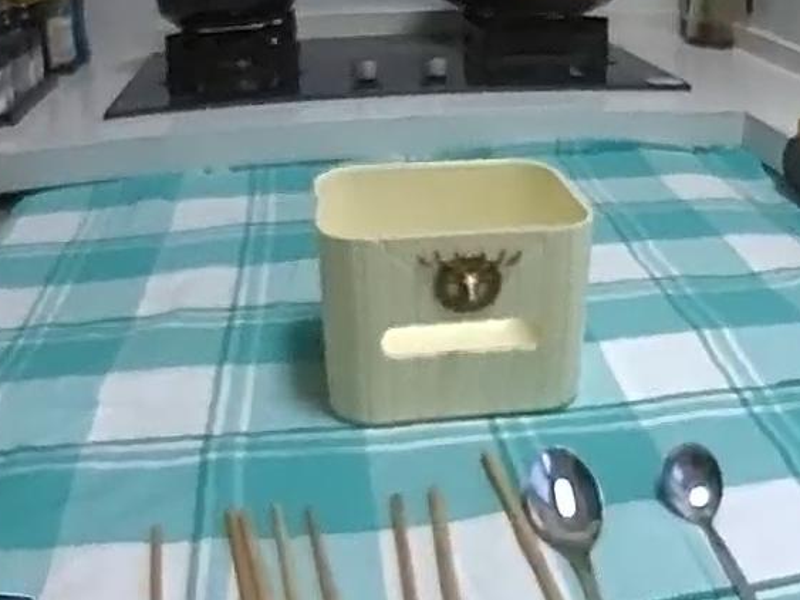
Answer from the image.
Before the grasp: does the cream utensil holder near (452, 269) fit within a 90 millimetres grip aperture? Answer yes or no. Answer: no
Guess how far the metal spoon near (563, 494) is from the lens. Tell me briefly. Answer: 447 millimetres.
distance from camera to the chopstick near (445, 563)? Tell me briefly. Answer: Approximately 425 millimetres.
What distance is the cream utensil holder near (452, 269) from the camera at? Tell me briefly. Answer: Roughly 485 millimetres from the viewpoint.
